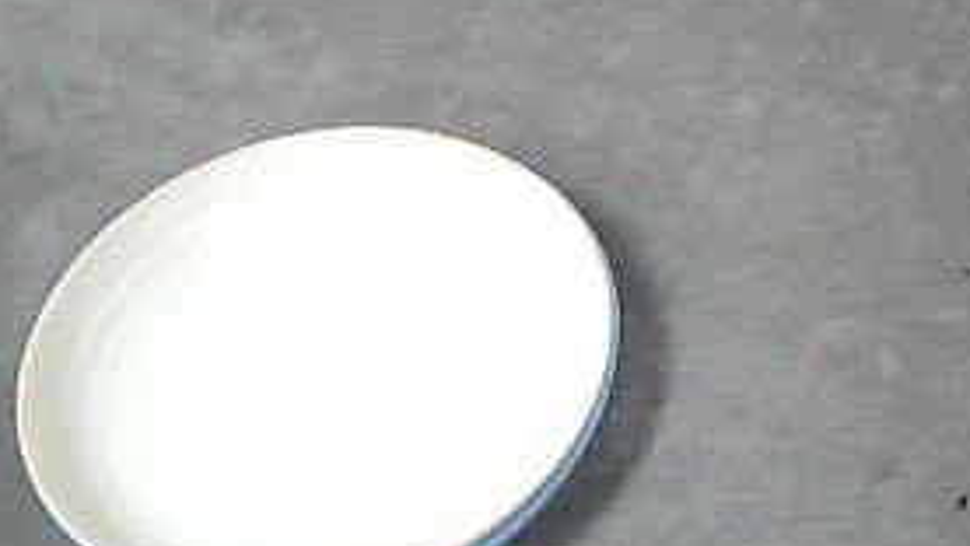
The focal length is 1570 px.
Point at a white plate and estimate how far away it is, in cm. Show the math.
Location: (320, 369)
Endpoints: (51, 509), (592, 238)
Size in pixels = sqrt((592 - 51)^2 + (509 - 238)^2) = 605 px
Physical size: about 20.2 cm
Distance from the camera = focal length * physical size / size in pixels = 1570 * 20.2 / 605 = 52.4 cm
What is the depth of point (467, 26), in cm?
63.4
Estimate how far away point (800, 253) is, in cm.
53.2
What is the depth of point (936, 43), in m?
0.57
